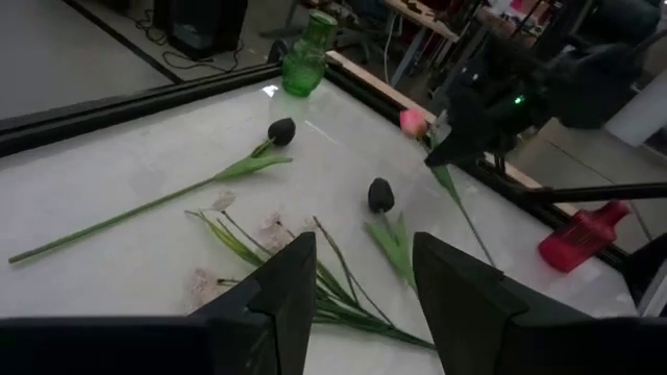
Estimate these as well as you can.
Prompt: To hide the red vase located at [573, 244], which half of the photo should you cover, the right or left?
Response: Right.

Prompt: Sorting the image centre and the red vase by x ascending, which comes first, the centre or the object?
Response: The centre.

